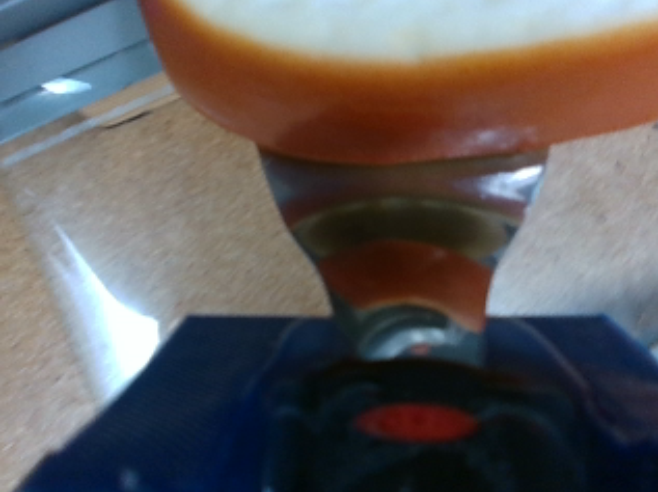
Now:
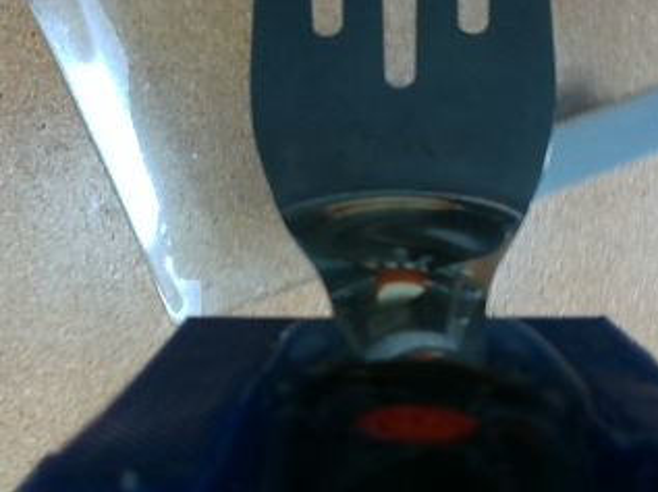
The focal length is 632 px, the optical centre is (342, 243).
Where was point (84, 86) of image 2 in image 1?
[108, 329]
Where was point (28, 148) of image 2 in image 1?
[45, 403]
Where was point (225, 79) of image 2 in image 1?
[260, 309]
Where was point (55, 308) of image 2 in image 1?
out of view
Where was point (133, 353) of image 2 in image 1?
out of view
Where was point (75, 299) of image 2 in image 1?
out of view
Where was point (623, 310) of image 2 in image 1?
out of view
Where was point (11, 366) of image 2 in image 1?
out of view
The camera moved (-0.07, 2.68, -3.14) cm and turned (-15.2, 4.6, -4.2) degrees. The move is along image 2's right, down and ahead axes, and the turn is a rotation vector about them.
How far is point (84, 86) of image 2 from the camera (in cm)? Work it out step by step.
In image 1: (108, 329)
Lens distortion: small
With the camera's turn undone = (108, 329) rotated by (15.2, -4.6, 4.2) degrees = (48, 140)
Parallax in y = 140 - 86 = 54 px
Pixels from centre = 140 - 243 = -103 px
Depth = (focal length * move down - pixels from centre * move ahead) / parallax = (632 * 2.68 - (-103) * (-3.14)) / 54 = (1693.76 - 323.42) / 54 = 1370.34 / 54 = 25.4 cm
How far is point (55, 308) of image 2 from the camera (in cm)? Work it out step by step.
In image 1: out of view, so can't triangulate
Depth ≈ 27.5 cm
